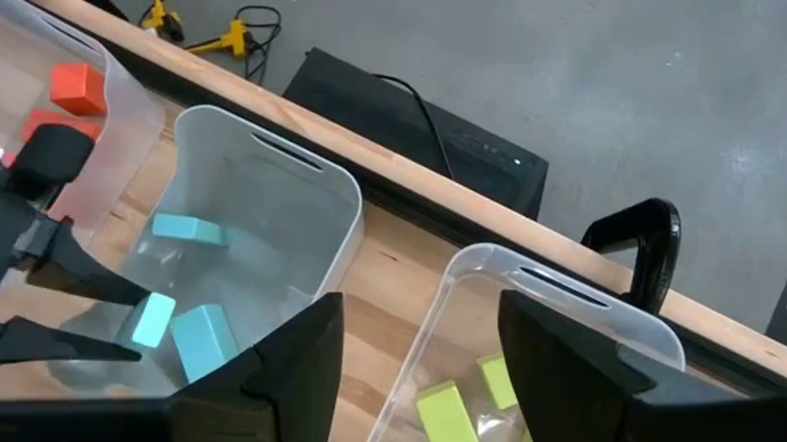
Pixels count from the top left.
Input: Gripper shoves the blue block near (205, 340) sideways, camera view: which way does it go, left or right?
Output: Left
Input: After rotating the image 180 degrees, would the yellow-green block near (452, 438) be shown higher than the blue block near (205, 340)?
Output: Yes
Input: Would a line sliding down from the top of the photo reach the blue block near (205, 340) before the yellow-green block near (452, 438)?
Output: Yes
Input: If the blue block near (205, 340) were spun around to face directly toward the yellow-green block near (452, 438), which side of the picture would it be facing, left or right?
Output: Right
